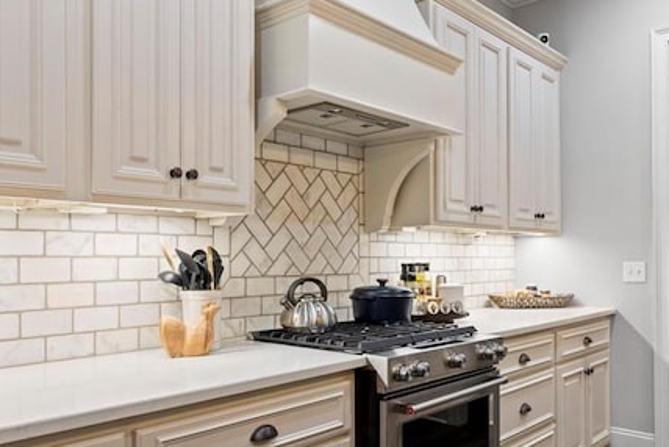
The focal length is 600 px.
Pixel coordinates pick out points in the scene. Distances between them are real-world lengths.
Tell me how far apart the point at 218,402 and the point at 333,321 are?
0.90 meters

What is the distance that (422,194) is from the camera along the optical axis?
2.91 metres

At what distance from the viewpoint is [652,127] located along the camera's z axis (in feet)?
12.1

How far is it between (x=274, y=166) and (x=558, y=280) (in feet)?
7.61

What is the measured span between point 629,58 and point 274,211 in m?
2.59

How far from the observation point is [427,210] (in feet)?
9.47

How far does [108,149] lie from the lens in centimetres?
166

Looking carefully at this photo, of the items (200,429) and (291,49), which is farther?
(291,49)

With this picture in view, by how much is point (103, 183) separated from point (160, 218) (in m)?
0.50

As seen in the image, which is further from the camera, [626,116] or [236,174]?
[626,116]

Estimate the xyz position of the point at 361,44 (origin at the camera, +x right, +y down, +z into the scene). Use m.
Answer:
(0.10, -0.66, 2.28)

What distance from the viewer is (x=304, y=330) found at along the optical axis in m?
2.25

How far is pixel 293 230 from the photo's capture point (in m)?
2.63

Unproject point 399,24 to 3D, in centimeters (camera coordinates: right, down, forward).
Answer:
(26, -79, 247)

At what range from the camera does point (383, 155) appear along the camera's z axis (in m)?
2.97

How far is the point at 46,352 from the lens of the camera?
1.79 m

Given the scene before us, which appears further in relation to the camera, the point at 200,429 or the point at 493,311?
the point at 493,311

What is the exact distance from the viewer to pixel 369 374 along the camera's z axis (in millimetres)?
1930

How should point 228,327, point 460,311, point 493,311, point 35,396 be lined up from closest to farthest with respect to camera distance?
point 35,396, point 228,327, point 460,311, point 493,311

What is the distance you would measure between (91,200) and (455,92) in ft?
5.81

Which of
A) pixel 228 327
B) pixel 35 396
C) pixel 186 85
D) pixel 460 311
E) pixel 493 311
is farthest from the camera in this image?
pixel 493 311

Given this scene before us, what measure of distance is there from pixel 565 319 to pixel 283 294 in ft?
5.02

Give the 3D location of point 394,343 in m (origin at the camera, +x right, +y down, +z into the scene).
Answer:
(0.21, 0.42, 2.07)
